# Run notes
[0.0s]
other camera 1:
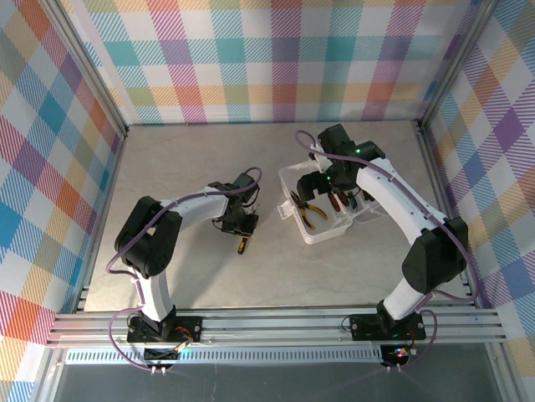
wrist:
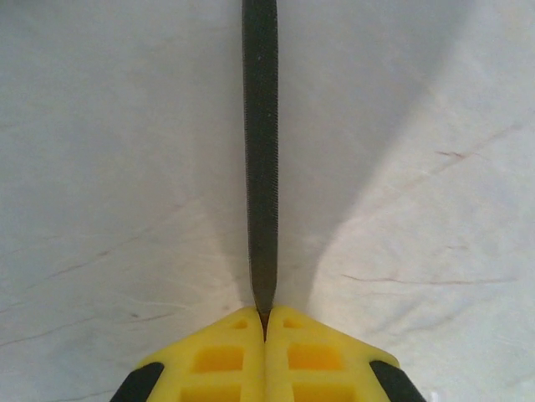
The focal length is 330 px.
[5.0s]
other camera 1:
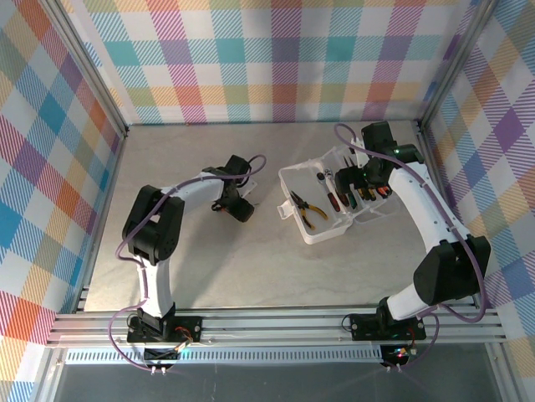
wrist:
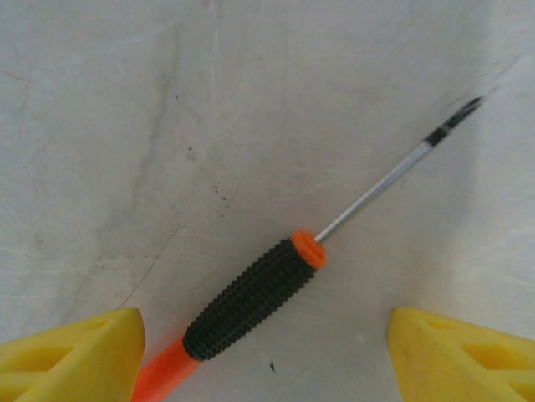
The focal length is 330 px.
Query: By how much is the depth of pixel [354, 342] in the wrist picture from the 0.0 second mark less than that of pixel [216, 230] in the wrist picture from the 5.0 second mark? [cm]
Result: 2.3
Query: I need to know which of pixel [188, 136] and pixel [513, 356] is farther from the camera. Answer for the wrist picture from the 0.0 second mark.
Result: pixel [513, 356]
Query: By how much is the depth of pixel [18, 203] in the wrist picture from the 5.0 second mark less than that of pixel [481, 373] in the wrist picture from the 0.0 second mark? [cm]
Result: 2.2
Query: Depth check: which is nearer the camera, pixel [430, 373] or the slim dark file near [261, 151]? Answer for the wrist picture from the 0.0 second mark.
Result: slim dark file near [261, 151]
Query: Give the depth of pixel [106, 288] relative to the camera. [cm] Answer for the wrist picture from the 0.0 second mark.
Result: 8.4
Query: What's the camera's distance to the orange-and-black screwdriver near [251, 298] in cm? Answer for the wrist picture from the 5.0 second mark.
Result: 8.8
